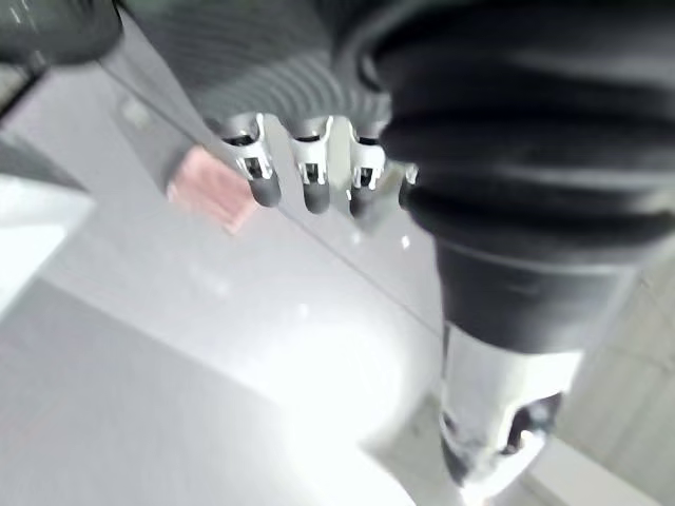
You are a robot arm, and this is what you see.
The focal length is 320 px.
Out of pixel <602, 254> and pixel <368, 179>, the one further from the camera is pixel <368, 179>.
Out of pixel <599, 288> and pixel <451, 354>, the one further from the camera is pixel <451, 354>.
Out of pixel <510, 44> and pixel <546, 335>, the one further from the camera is pixel <546, 335>.
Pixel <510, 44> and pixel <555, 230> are 0.035 m apart.
